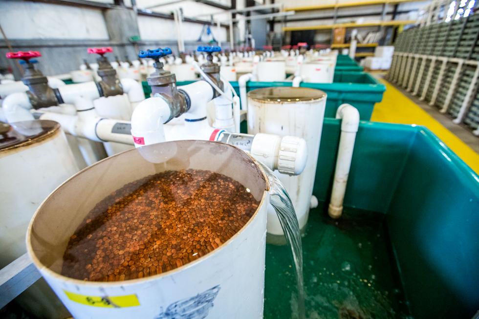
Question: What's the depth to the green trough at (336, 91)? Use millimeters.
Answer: Estimated at 1265 millimetres.

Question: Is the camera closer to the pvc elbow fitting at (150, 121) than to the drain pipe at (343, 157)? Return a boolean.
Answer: True

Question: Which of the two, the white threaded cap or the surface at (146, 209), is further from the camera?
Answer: The white threaded cap is the more distant one.

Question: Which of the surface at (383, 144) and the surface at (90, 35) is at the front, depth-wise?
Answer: The surface at (383, 144) sits closer.

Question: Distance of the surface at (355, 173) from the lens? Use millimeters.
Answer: Somewhere near 1061 millimetres.

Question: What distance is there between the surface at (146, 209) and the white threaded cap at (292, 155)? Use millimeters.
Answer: They're about 332 millimetres apart.

